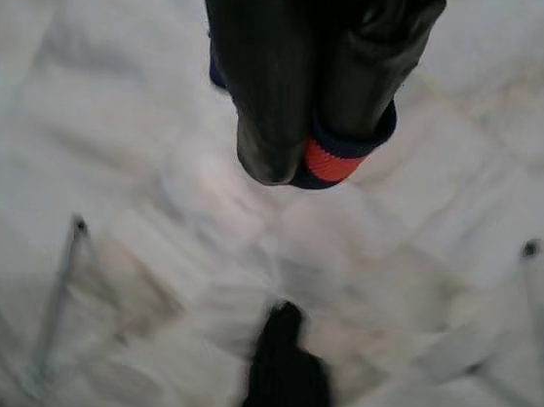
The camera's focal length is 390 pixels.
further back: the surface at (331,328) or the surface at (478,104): the surface at (331,328)
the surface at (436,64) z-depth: 67.9 centimeters
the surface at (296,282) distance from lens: 96.3 centimeters
